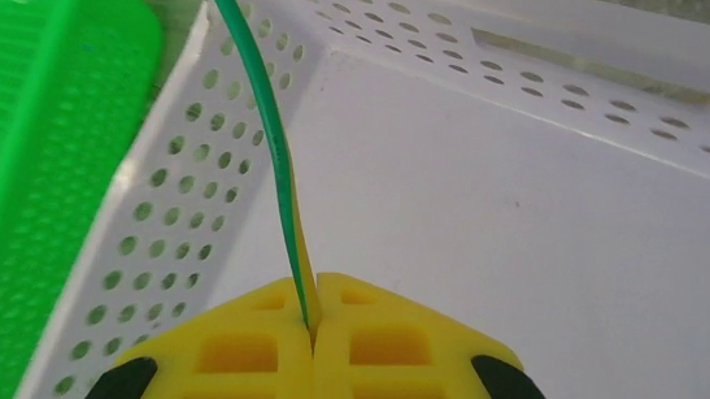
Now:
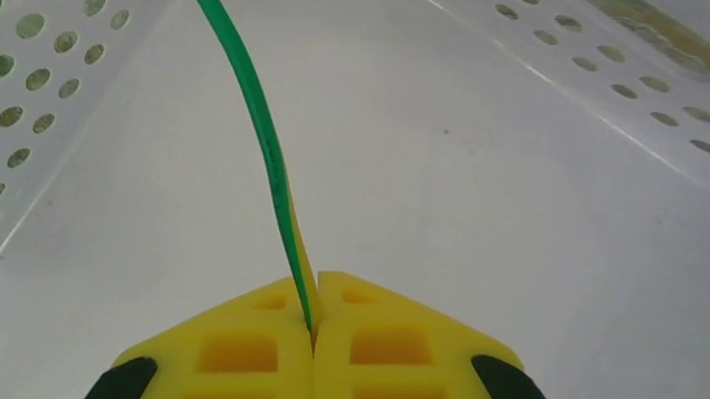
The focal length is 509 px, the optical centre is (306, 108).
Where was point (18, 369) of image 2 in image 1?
out of view
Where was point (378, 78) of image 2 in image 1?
[593, 317]
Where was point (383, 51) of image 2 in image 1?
[595, 288]
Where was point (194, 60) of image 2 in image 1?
[407, 292]
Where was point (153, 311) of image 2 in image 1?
out of view
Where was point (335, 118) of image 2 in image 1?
[551, 358]
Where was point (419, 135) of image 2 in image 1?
[652, 385]
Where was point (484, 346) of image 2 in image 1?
on the gripper
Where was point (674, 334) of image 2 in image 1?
out of view
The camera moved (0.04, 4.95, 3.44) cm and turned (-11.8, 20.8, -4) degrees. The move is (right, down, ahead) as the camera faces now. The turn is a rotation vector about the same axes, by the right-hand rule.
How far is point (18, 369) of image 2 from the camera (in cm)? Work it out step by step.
Match in image 1: out of view, so can't triangulate
Depth by eye ≈ 18.7 cm
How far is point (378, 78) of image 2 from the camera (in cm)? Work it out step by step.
Match in image 1: (593, 317)
Lens distortion: small
Without the rotation = (593, 317) rotated by (11.8, -20.8, 4) degrees = (365, 196)
Shift in y = 196 − 78 = 118 px
Pixels from centre = 196 − 108 = 88 px
Depth = (focal length × move down − pixels from centre × move ahead) ÷ shift = (509 × 4.95 − 88 × 3.44) ÷ 118 = (2519.55 − 302.72) ÷ 118 = 2216.83 ÷ 118 = 18.8 cm
